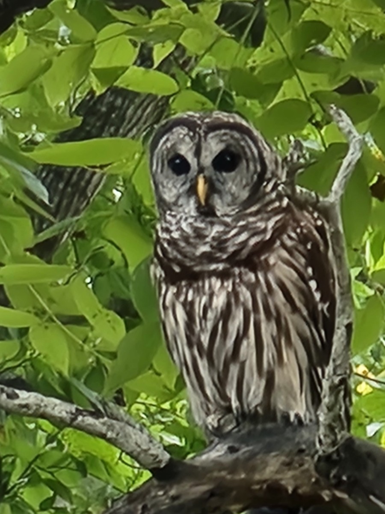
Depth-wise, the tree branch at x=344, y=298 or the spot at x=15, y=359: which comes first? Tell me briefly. The tree branch at x=344, y=298, I think.
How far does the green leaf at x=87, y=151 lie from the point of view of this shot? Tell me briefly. 175 centimeters, roughly.
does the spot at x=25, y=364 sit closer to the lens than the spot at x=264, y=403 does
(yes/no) No
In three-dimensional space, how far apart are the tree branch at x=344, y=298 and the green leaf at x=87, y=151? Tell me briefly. Estimated: 35 centimeters.
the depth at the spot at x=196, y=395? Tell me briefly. 182 centimeters, roughly.
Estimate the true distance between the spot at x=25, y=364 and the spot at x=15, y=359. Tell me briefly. About 3 centimeters, straight-line.
